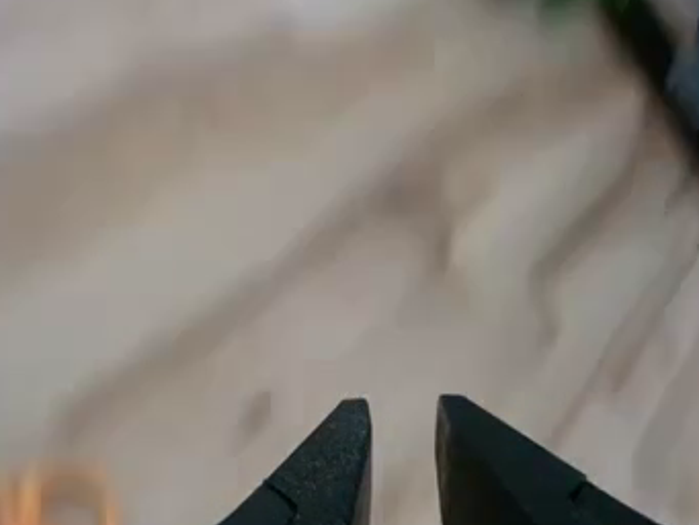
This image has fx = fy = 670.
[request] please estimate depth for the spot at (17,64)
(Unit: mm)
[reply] 271 millimetres
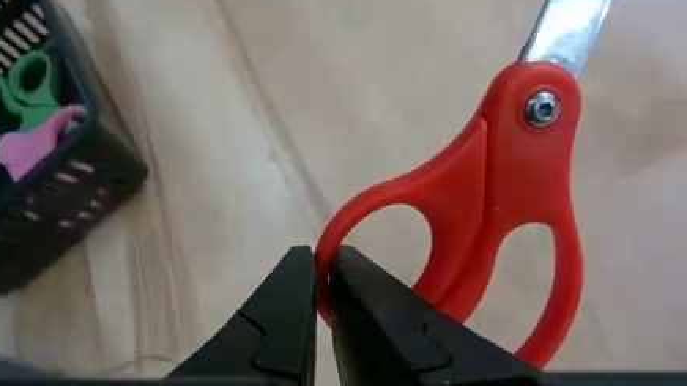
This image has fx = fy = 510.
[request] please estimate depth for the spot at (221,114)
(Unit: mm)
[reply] 211 millimetres
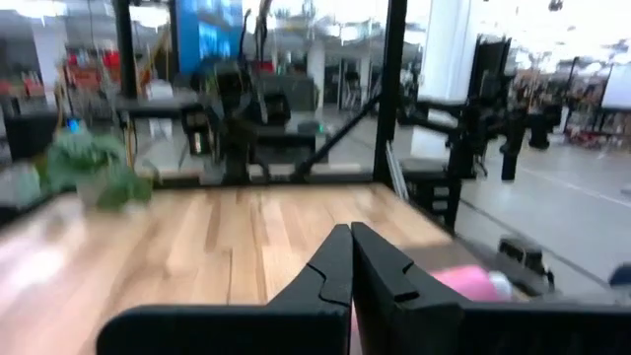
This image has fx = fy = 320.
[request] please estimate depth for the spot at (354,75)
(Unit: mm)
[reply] 4100 millimetres
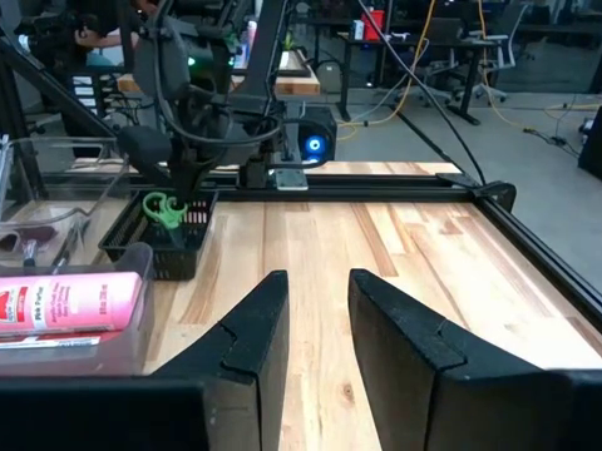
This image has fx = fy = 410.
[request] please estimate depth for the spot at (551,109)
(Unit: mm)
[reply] 4625 millimetres
